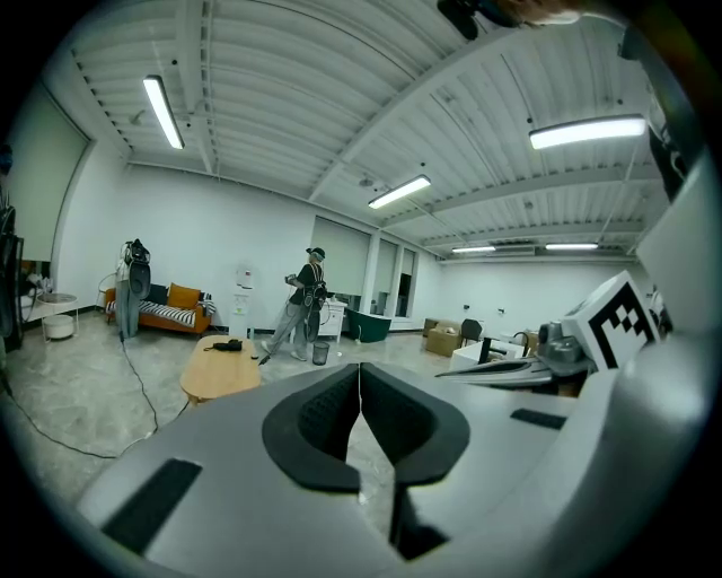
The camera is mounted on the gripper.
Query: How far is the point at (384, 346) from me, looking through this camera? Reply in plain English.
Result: The depth is 11.3ft.
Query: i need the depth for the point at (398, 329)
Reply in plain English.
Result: Roughly 15.9ft from the viewpoint.
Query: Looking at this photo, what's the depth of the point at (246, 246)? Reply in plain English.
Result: I'd estimate 8.7ft.
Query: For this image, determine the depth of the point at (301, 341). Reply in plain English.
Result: Approximately 7.5ft.
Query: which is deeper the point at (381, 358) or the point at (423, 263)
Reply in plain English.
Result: My answer is the point at (423, 263).
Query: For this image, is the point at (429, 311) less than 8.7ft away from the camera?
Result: no
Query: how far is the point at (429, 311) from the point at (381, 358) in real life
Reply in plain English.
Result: About 11.6ft apart.
